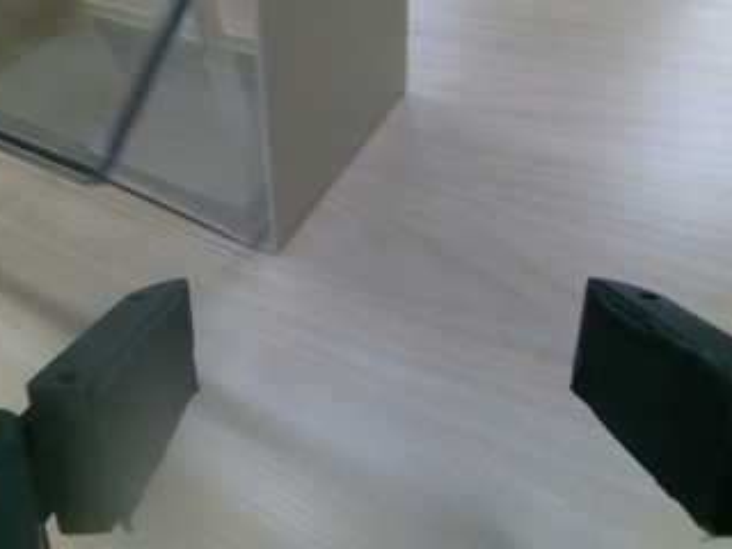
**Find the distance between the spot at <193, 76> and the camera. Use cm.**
28.6

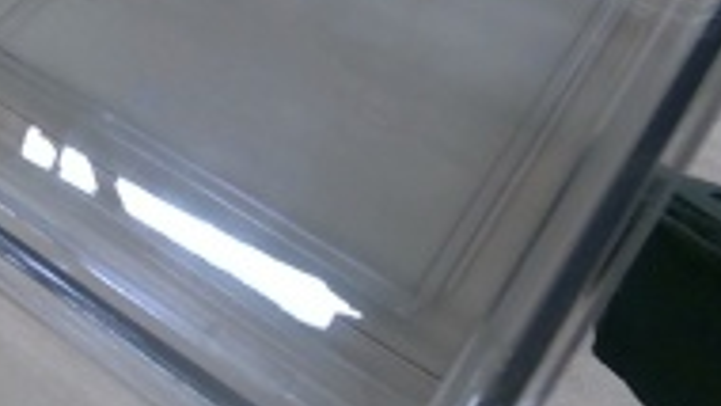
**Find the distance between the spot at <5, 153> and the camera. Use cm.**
17.2

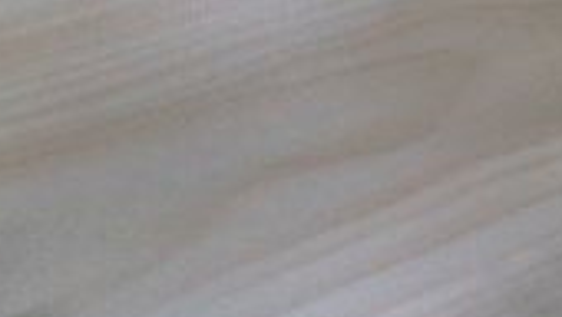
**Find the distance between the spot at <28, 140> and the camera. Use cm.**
15.8

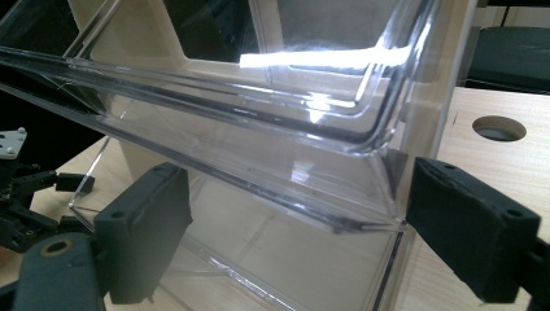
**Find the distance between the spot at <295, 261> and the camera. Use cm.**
25.4

